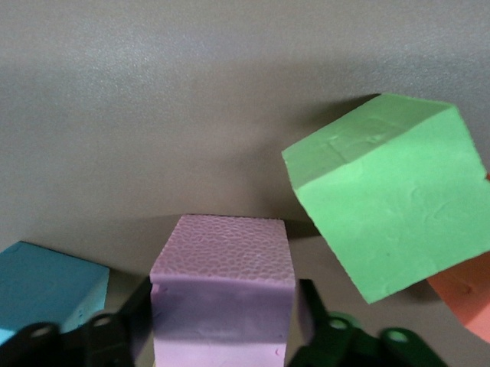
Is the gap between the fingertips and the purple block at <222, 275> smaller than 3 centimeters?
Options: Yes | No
No
